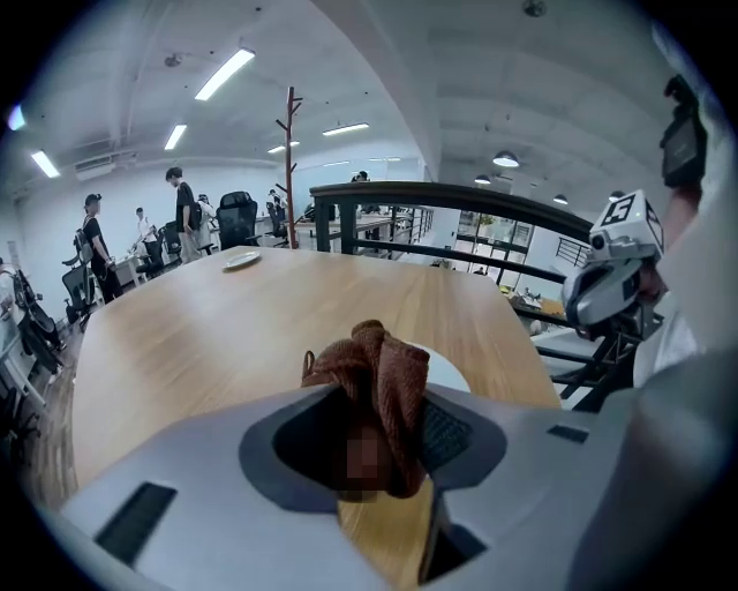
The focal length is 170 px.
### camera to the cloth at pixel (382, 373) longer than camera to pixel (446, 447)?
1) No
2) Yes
2) Yes

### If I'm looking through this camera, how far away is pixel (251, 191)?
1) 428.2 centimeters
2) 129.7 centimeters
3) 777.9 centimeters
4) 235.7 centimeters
1) 428.2 centimeters

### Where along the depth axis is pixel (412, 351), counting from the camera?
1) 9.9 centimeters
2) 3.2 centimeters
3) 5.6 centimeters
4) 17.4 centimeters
1) 9.9 centimeters

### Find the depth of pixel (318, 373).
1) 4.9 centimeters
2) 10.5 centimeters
2) 10.5 centimeters

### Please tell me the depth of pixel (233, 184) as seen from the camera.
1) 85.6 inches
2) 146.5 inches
2) 146.5 inches

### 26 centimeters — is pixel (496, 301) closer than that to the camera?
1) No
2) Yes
1) No

